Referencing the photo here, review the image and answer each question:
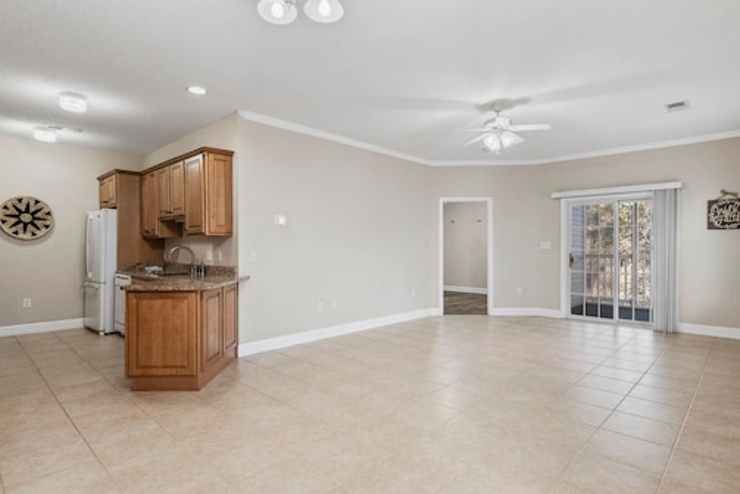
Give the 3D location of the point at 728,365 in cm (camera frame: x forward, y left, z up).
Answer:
(410, -369, -122)

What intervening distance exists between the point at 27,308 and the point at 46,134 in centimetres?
253

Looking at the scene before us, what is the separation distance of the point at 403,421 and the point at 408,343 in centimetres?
233

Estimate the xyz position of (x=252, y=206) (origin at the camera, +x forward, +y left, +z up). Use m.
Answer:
(4.78, 1.35, 0.46)

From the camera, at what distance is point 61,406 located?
128 inches

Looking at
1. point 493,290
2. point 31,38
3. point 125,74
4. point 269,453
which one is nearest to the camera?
point 269,453

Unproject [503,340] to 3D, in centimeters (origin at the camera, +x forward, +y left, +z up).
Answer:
(533, -176, -123)

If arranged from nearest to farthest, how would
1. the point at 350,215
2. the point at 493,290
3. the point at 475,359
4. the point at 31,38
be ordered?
the point at 31,38
the point at 475,359
the point at 350,215
the point at 493,290

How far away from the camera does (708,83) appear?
3778 mm

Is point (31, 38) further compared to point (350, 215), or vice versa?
point (350, 215)

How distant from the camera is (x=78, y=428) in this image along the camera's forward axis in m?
2.87

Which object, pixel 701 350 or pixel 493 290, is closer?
pixel 701 350

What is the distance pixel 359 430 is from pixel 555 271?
530cm

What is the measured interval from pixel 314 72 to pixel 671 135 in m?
4.97

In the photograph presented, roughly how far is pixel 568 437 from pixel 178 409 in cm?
282

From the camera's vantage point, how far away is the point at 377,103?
442 cm

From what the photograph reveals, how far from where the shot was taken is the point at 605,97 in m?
4.17

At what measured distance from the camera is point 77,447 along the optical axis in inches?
102

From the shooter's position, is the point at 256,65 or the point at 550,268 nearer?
the point at 256,65

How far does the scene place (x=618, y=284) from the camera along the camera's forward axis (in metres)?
6.35

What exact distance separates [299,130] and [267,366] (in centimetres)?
290

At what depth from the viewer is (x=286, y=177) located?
16.8 feet

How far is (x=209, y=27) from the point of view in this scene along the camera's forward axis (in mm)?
2956
